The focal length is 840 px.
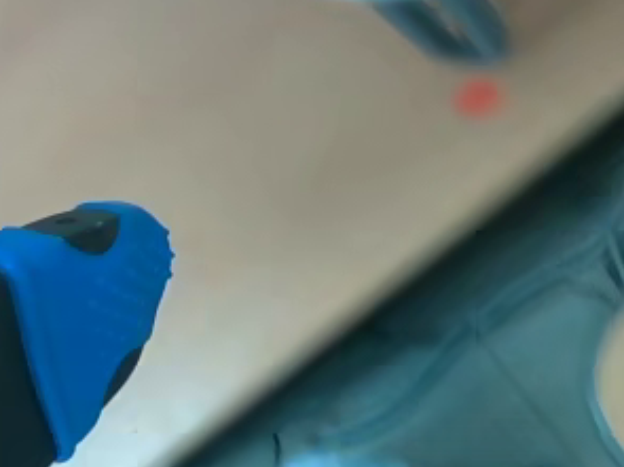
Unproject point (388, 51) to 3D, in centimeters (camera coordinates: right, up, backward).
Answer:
(4.4, 10.2, -46.4)

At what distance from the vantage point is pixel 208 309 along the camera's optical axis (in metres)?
0.504

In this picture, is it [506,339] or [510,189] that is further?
[506,339]

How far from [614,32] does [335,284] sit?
20.5cm

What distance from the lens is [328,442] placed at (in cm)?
125.1

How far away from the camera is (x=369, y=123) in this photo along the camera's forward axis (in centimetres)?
46.8

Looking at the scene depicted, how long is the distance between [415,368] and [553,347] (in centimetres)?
20.3

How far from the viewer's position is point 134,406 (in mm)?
521

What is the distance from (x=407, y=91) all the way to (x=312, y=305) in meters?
0.132

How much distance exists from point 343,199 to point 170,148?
115 mm

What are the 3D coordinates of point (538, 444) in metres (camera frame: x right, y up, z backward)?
(0.318, -0.297, -1.142)

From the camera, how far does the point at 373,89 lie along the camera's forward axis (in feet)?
1.533

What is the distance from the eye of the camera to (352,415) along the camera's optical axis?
124.4cm

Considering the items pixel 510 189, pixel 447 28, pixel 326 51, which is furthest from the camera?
pixel 326 51

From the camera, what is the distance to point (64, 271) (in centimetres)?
9.7

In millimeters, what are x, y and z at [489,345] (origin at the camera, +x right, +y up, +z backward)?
(255, -160, -1171)

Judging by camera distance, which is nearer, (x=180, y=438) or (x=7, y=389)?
(x=7, y=389)

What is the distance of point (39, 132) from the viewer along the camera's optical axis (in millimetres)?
550

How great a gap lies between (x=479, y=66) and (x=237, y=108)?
0.146 meters

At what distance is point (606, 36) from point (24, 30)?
1.196 ft

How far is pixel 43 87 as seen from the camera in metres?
0.550

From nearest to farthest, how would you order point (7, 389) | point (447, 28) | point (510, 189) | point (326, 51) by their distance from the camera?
point (7, 389) < point (447, 28) < point (510, 189) < point (326, 51)
